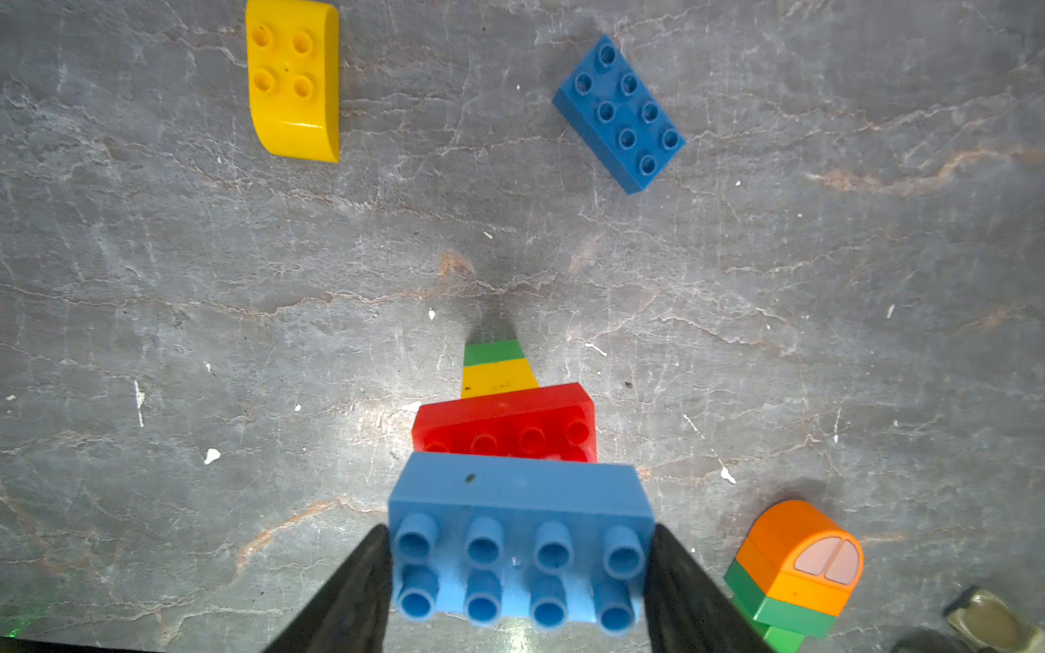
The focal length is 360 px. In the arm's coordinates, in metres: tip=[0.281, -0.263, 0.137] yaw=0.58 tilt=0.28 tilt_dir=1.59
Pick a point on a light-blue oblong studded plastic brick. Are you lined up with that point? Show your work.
Light-blue oblong studded plastic brick: pixel (516, 491)
Where the gripper would land: (518, 537)
Offset right in the image ≈ -0.001 m
Offset up in the image ≈ 0.014 m
Image right, in the arm's axes = (cos(yaw), sin(yaw)) = (cos(0.58), sin(0.58)) = (0.836, 0.548)
Image up, in the arm's axes = (-sin(yaw), cos(yaw)) = (-0.548, 0.836)
Move = offset right * image right + offset up * image up = -0.001 * (0.836, 0.548) + 0.014 * (-0.548, 0.836) = (-0.009, 0.011) m
Goal = tip + move = (0.281, -0.263) + (-0.009, 0.011) = (0.272, -0.252) m
Distance to move = sqrt((-0.009)^2 + 0.011^2) = 0.014 m
Lined up (within 0.02 m)? 0.014 < 0.02, so yes
